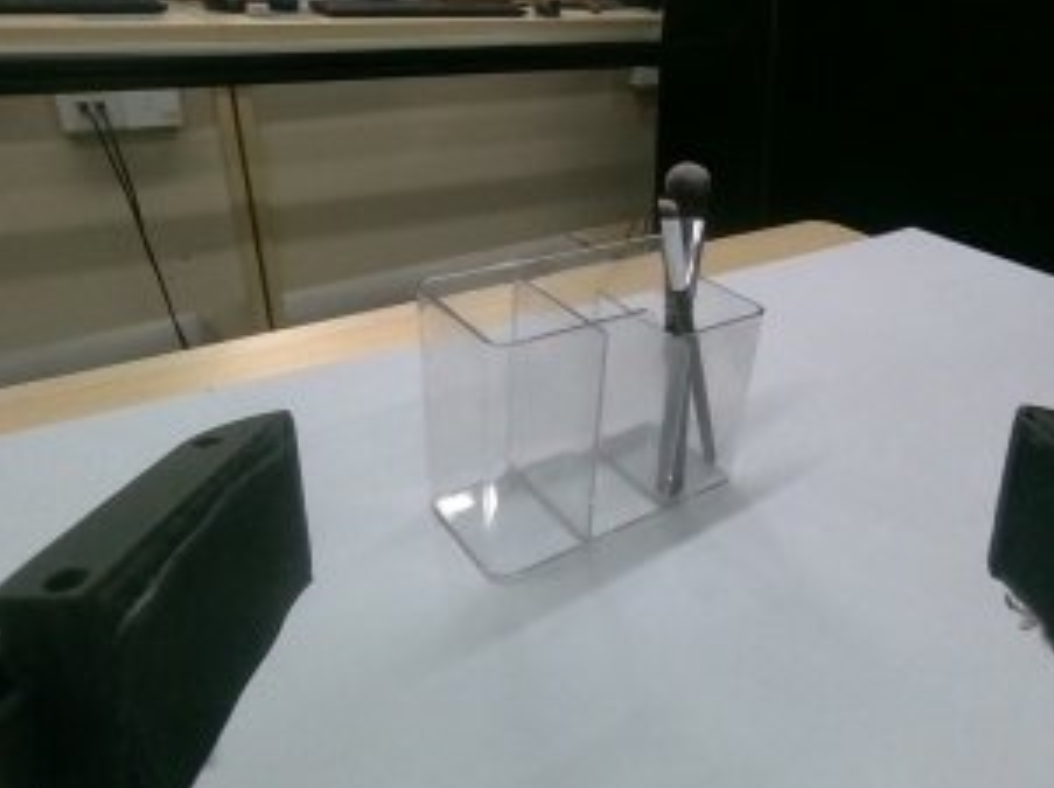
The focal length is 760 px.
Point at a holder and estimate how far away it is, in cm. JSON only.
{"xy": [583, 401], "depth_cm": 26.5}
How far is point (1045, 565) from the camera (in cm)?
8.4
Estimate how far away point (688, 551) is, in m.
0.307
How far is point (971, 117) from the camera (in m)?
1.123
